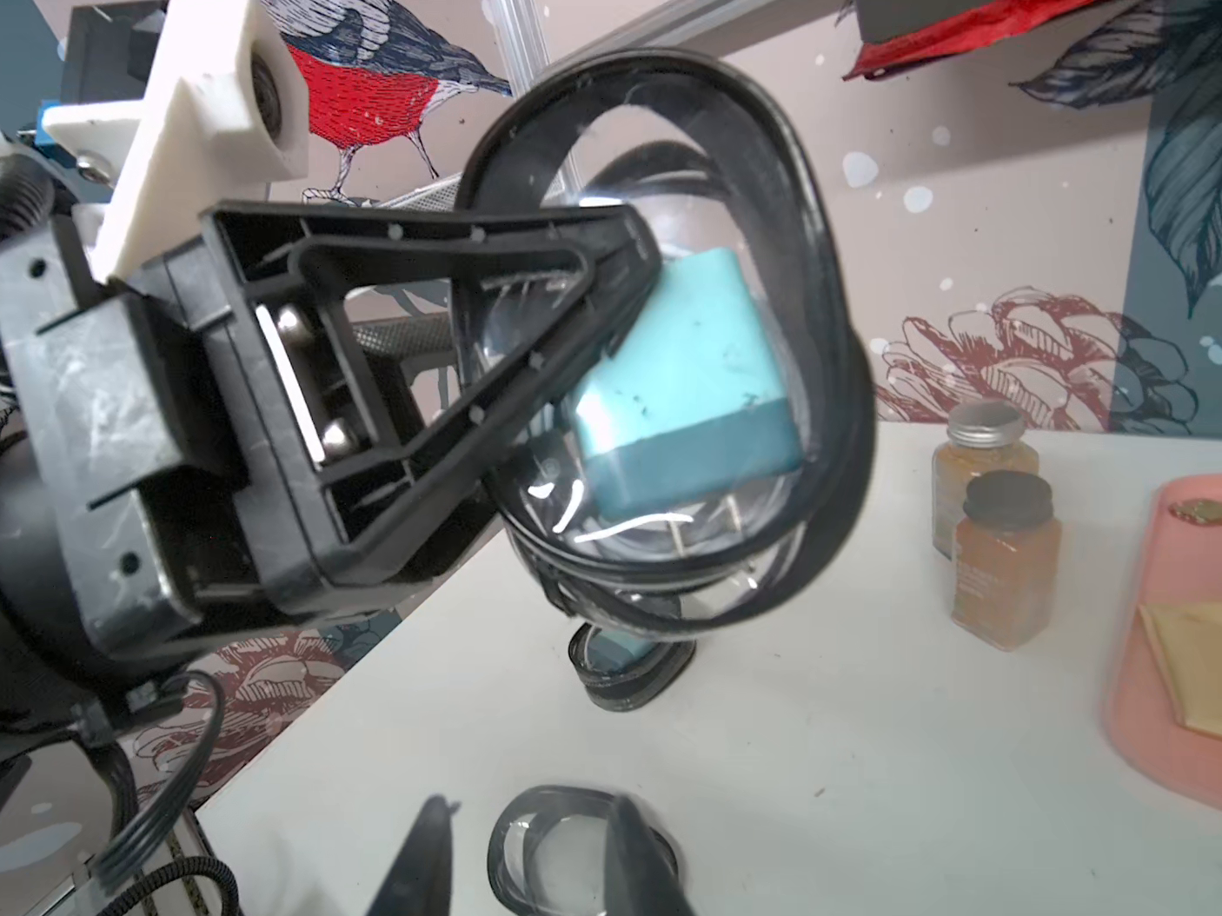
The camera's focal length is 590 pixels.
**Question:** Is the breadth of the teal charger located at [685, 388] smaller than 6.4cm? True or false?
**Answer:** true

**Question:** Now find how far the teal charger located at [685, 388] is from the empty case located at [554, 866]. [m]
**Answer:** 0.365m

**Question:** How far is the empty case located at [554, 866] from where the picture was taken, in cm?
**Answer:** 38.0cm

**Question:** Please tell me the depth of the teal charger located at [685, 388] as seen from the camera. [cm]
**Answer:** 11.0cm

